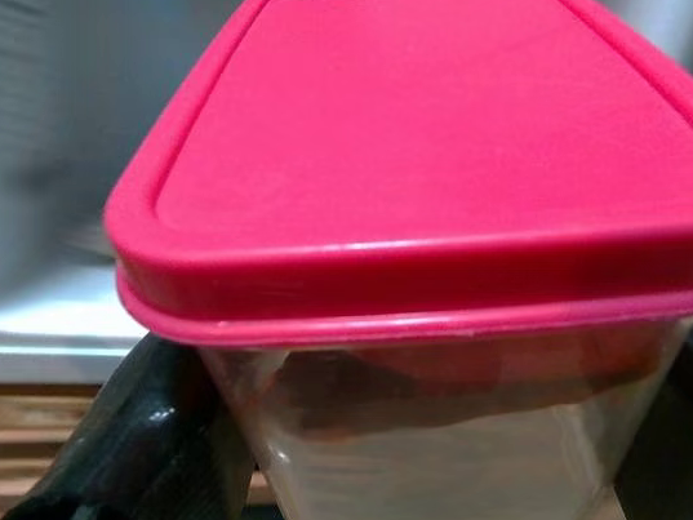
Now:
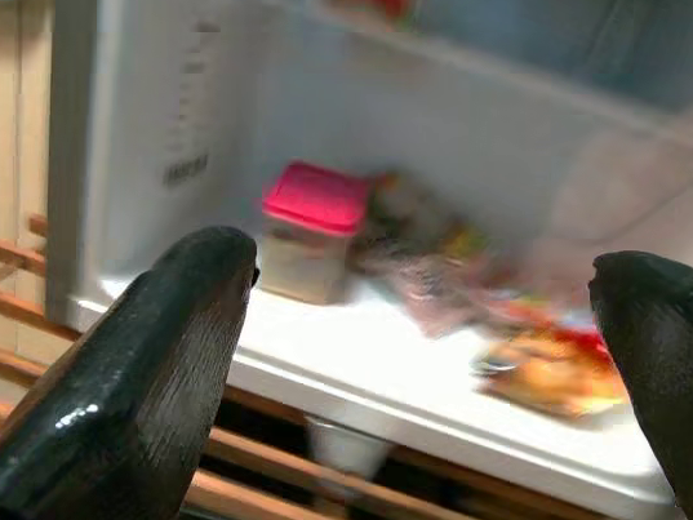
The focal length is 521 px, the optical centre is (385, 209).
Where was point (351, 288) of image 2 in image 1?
hidden
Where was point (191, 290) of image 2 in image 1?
on the gripper
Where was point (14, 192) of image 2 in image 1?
out of view
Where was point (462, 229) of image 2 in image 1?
hidden
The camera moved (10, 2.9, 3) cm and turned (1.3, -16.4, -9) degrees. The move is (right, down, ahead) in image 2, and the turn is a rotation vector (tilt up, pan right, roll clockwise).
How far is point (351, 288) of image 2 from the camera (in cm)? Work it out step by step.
Same point in image 1: hidden, so can't triangulate
Estimated depth ≈ 38.0 cm
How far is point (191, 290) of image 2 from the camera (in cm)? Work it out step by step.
Same point in image 1: it moves with the camera, so can't triangulate
Estimated depth ≈ 7.2 cm
